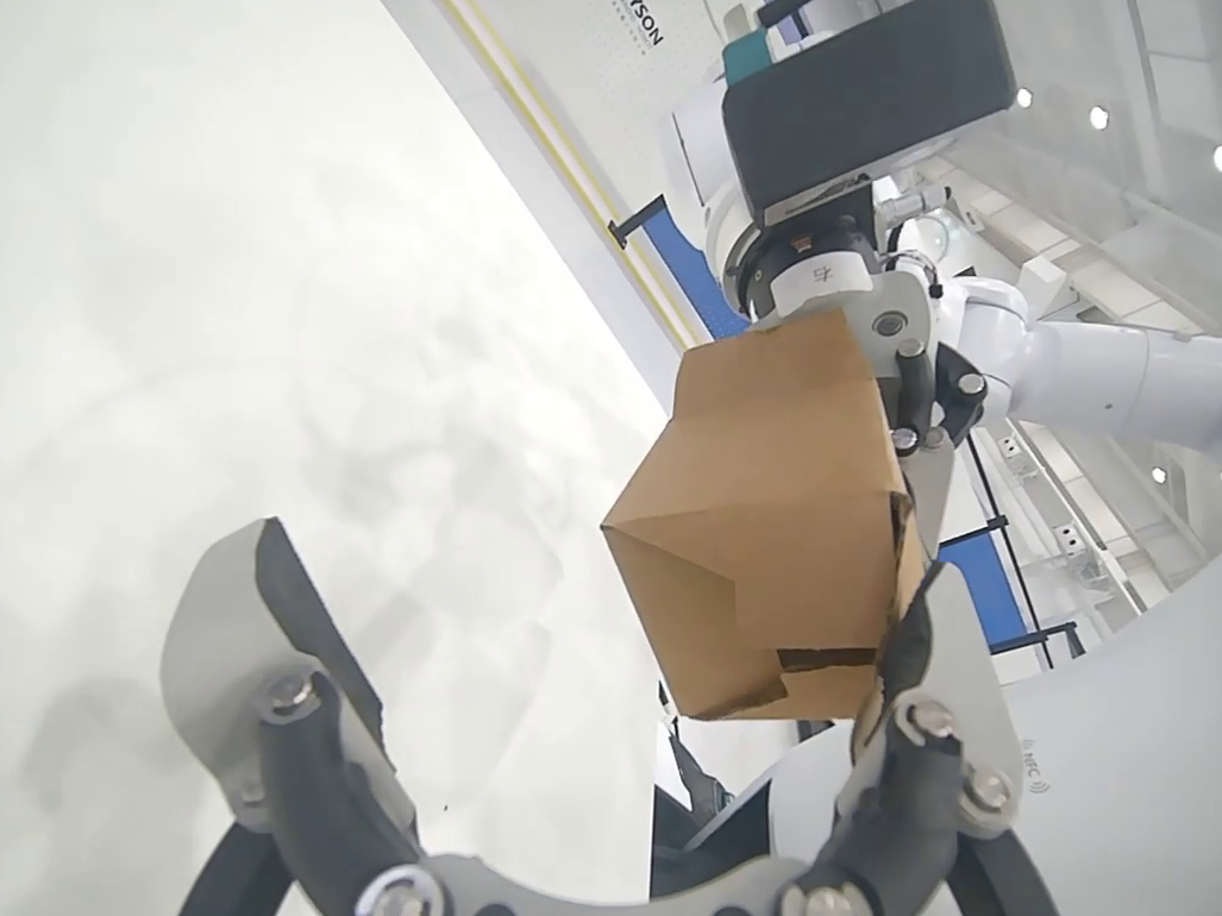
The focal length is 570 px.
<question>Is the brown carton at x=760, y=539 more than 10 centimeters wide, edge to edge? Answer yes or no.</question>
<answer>No</answer>
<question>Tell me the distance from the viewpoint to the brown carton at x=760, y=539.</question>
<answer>14.5 centimeters</answer>
